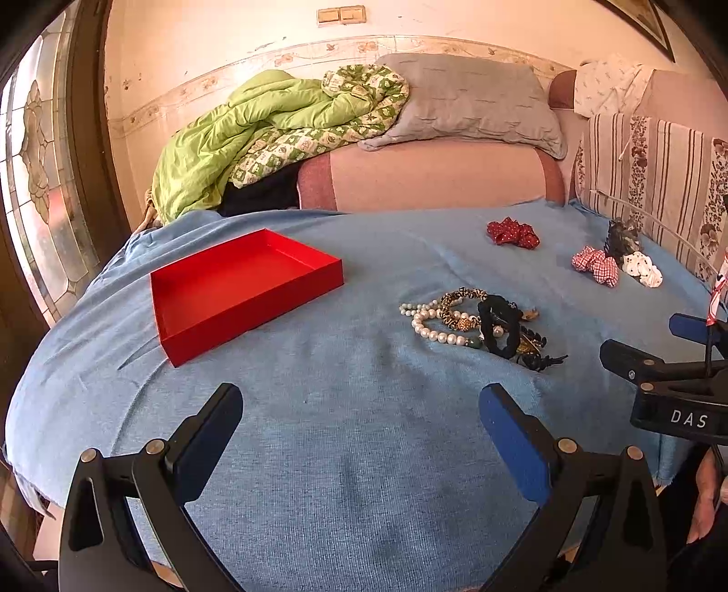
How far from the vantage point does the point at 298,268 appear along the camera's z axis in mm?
410

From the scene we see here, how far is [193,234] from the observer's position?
0.553m

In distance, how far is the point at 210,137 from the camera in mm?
608

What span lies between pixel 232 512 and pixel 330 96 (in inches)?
34.58

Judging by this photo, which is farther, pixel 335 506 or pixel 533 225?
pixel 533 225

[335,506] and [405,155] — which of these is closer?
[335,506]

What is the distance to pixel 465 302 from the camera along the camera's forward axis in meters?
0.308

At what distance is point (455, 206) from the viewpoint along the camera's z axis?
0.693 m

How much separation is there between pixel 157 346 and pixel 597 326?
513 millimetres

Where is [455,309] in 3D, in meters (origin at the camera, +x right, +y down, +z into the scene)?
(0.104, 0.006, 0.299)

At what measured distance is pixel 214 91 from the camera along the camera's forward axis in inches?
28.04

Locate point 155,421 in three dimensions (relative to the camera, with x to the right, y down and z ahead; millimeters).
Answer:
(-181, 103, 180)

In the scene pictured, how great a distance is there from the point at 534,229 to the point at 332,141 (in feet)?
1.766

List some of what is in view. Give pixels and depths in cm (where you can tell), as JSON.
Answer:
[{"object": "pearl strand", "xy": [434, 335]}, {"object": "red tray", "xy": [255, 314], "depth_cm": 29.2}, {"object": "bed", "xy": [364, 456], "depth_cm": 16.4}]

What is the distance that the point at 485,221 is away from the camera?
55.1 cm

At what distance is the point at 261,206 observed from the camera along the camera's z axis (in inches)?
28.61

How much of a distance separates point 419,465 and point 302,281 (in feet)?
0.770

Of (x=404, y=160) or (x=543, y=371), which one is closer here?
(x=543, y=371)
